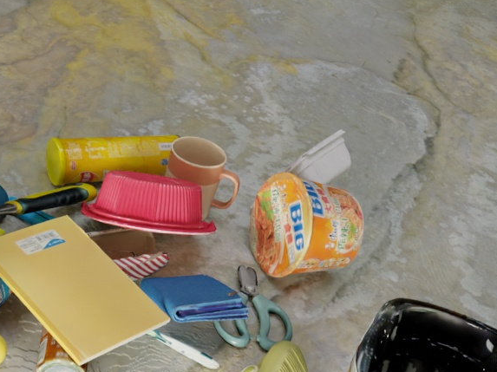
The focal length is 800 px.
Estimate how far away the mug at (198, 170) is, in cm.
120.9
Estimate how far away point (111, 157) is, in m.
1.21
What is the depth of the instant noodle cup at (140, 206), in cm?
111.2
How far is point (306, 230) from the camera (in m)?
1.10
